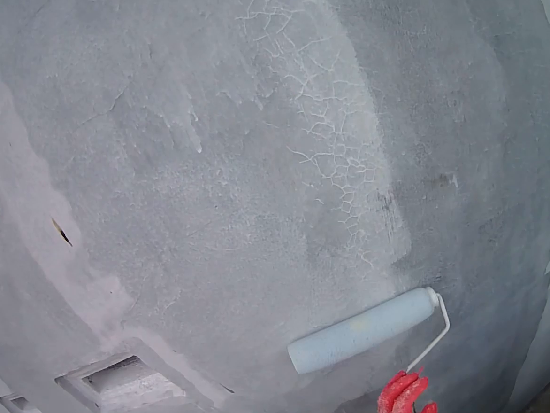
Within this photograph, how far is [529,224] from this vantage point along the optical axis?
422 mm

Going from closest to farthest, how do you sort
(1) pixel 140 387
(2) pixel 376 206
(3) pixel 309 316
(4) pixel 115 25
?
1. (4) pixel 115 25
2. (2) pixel 376 206
3. (3) pixel 309 316
4. (1) pixel 140 387

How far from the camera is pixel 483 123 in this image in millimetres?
330

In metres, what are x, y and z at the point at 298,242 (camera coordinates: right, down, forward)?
(0.029, 0.044, 0.355)

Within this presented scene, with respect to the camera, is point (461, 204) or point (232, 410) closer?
point (461, 204)

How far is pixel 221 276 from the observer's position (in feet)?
1.167

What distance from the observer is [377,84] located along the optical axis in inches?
11.76

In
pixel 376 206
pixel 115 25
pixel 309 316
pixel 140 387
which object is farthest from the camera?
pixel 140 387

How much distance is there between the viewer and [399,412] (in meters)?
0.244

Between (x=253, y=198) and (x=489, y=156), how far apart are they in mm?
361

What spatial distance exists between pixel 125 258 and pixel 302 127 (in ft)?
0.878

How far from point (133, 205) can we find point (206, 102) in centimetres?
14.3

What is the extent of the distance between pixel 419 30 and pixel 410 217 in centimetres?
25.5

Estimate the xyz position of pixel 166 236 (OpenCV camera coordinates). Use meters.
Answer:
(-0.130, 0.036, 0.326)

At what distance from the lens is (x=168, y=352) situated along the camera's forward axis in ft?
1.263

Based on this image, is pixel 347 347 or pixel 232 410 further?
pixel 232 410

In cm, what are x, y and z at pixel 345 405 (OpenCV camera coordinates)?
(13.9, 43.6, 50.8)

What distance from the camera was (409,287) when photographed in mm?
412

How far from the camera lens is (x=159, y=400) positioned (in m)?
0.428

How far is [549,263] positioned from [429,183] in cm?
57.3

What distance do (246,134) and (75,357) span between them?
475mm

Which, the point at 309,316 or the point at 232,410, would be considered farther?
the point at 232,410

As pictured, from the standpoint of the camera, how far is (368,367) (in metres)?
0.464
